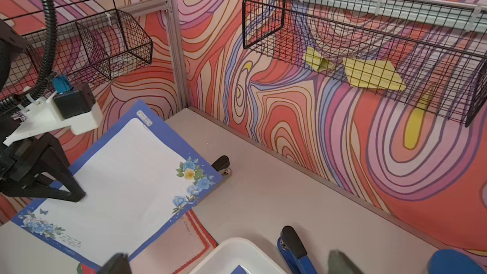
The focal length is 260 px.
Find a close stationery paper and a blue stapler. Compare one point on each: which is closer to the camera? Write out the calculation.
Close stationery paper: at (142, 173), depth ≈ 35.7 cm
Blue stapler: at (290, 245), depth ≈ 53.8 cm
Depths: 35.7 < 53.8
Closer: close stationery paper
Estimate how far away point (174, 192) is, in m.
0.377
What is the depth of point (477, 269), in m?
0.343
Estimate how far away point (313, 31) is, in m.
0.585
